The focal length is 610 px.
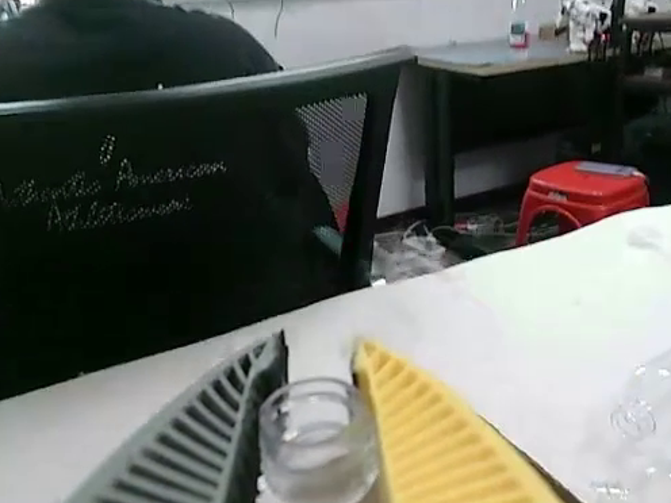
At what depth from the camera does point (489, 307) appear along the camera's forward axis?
1.546 ft

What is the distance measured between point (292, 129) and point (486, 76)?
1.546 metres

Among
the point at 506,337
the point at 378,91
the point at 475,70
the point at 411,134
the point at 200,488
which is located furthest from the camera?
the point at 411,134

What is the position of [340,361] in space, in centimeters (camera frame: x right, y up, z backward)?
(0.3, -7.6, -42.6)

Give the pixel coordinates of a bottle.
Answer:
(318,445)

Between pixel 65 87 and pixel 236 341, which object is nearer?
pixel 236 341

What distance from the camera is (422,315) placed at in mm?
470

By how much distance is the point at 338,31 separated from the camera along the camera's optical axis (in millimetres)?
2104

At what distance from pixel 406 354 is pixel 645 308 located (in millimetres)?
184

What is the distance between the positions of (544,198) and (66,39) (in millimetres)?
1406

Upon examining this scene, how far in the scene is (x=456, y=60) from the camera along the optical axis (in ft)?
6.411

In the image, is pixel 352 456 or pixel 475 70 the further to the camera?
pixel 475 70

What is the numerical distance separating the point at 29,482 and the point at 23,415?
0.067 metres

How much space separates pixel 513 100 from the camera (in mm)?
2332

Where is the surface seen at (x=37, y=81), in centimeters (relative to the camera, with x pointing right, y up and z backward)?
(-29.2, 16.6, -59.8)

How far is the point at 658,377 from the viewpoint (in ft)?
1.238

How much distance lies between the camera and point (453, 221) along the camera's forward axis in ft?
8.371

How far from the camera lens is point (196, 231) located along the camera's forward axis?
59.6 centimetres
